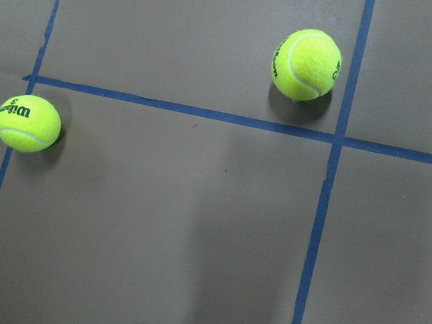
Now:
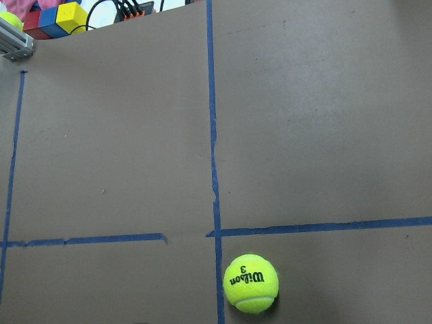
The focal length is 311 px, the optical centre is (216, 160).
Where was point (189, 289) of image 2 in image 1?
out of view
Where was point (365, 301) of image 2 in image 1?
[133, 175]
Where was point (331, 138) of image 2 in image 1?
[171, 11]
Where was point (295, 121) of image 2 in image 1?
out of view
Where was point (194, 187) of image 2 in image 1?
[28, 28]
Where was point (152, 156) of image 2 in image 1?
out of view
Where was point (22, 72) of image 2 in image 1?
out of view
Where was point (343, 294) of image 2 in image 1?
[117, 164]
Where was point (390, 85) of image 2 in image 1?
out of view
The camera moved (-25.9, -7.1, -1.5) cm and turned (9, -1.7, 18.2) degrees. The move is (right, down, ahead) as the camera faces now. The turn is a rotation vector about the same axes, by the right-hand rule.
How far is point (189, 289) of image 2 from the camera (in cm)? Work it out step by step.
Same point in image 1: out of view, so can't triangulate
Estimated depth ≈ 45.7 cm
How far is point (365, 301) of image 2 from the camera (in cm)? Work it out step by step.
Same point in image 1: (133, 175)
Lens distortion: small
With the camera's turn undone = (133, 175) rotated by (-9, 1.7, -18.2) degrees = (157, 248)
Parallax in x = 157 − 365 = -208 px
Pixels from centre = 157 − 216 = -59 px
Depth = (focal length × move right − pixels from centre × move ahead) / parallax = (311 × (-25.9) − (-59) × (-1.5)) / (-208) = (-8054.9 − 88.5) / (-208) = -8143.4 / (-208) = 39.2 cm
